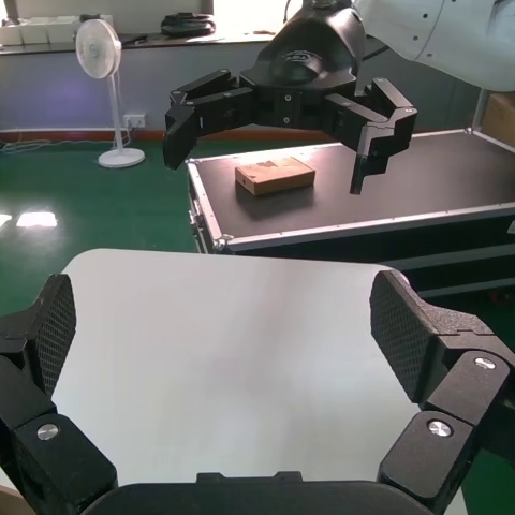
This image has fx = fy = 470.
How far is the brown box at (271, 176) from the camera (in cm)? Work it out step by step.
True span ≈ 26.7 cm
Endpoints: (239, 182), (314, 169)
Apparent span = √((314 − 239)² + (182 − 169)²) = 76 px
Distance from the camera = focal length × true span ÷ apparent span = 470 × 26.7 ÷ 76 = 165.1 cm
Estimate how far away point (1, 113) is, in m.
3.484
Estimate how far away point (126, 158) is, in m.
3.253
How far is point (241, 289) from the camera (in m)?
0.773
